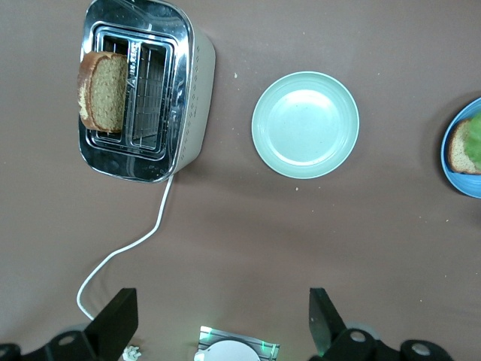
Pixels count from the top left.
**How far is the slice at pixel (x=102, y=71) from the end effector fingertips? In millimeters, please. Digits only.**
334

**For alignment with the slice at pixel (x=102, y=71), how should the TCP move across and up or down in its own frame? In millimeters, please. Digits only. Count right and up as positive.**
[-169, 186]

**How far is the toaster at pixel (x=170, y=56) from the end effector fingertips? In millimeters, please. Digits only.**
324

